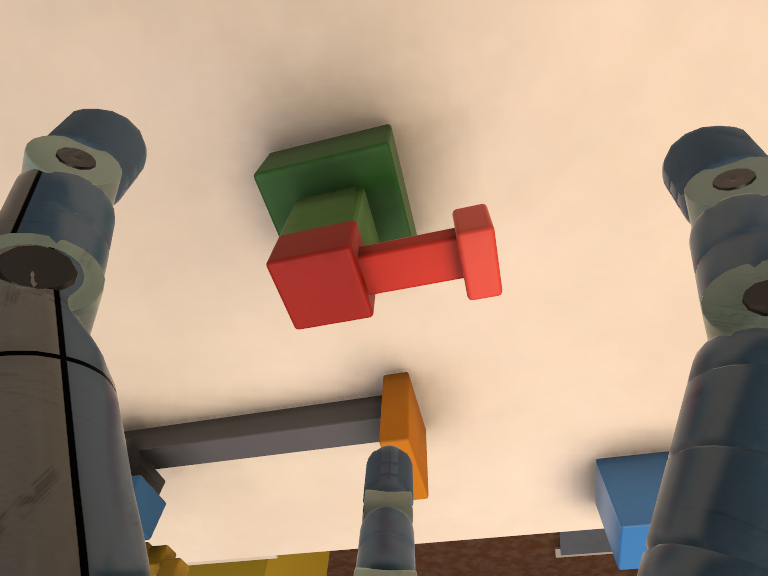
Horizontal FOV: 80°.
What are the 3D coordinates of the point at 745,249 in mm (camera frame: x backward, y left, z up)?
(-73, -58, 6)

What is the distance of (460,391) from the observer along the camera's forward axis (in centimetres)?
35.7

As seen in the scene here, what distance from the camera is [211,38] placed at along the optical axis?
0.736ft

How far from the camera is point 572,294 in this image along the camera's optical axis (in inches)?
11.85

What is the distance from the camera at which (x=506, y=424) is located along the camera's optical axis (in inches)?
14.83

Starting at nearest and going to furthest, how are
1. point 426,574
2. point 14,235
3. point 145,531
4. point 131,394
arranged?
point 14,235 < point 145,531 < point 131,394 < point 426,574

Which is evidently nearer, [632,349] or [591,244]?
[591,244]

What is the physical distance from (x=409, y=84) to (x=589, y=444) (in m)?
0.323

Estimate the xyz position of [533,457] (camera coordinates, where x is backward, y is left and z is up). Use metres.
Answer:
(-0.400, -0.130, -0.147)

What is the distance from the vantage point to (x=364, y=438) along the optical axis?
0.357m

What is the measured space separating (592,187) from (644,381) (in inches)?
6.68

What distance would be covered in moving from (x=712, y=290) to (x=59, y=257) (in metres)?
0.100

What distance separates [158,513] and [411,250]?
1.048 ft

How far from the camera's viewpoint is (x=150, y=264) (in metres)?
0.302

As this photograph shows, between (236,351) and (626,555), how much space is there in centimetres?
35.0

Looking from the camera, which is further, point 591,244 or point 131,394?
point 131,394

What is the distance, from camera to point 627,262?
0.937 ft

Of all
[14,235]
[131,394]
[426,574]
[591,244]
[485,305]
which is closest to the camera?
[14,235]

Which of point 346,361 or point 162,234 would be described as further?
point 346,361

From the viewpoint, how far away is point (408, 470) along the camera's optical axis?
0.564 feet

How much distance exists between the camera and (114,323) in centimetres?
33.2

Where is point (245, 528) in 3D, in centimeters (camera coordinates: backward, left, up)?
(-49.0, 14.7, -25.6)

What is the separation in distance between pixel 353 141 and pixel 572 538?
6.678 ft
